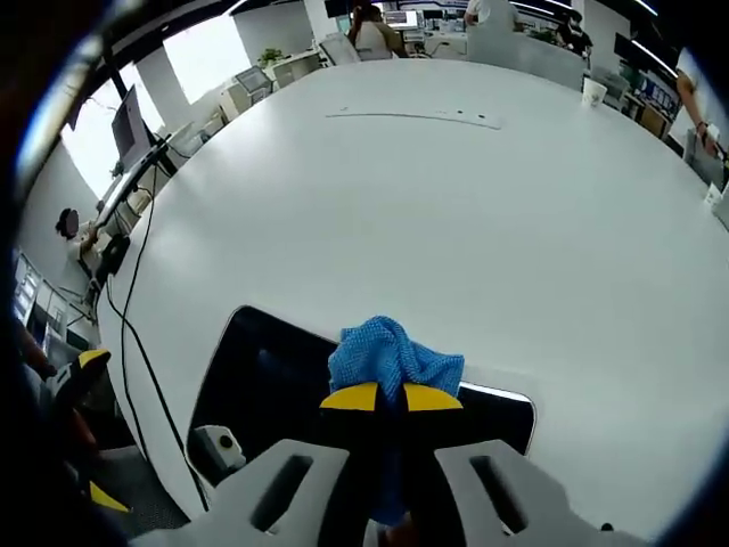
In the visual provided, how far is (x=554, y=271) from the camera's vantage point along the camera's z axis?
0.15 meters

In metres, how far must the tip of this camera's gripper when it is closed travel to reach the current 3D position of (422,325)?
0.04

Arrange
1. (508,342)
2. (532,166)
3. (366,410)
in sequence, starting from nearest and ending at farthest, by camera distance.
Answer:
(366,410) → (508,342) → (532,166)

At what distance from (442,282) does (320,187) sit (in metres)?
0.16

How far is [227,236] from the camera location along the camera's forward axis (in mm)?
228

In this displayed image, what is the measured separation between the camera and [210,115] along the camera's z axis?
8.900ft

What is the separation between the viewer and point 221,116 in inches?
113.82

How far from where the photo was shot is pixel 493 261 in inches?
6.41

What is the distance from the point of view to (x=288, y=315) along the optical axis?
165 mm

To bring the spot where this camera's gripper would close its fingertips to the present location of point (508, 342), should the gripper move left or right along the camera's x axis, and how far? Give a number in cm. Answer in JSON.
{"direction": "right", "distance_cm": 7.1}

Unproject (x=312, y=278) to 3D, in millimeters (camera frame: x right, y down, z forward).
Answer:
(-51, 1, 179)

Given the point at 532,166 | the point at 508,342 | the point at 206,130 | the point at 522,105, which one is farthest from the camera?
the point at 206,130

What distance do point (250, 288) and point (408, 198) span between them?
0.16m

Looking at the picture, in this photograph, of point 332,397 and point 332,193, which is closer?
point 332,397

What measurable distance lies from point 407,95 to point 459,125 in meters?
0.17

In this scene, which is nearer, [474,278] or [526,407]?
[526,407]

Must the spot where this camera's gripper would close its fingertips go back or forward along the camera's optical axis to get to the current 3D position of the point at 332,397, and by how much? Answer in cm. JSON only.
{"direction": "back", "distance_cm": 3.7}

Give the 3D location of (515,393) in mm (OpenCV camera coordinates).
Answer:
(79, 68, 111)

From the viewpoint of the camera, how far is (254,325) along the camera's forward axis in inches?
6.35

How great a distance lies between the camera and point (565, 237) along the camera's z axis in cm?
16.2

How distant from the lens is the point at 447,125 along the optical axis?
27.8 centimetres

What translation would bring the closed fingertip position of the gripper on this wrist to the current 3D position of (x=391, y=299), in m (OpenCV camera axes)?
(-0.003, -0.041, 0.033)

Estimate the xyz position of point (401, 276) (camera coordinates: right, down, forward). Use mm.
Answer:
(16, -1, 168)

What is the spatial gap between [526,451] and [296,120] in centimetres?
56.2

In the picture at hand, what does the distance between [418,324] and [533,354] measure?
80 mm

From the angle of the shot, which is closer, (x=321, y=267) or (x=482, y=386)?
(x=482, y=386)

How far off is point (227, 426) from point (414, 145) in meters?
0.34
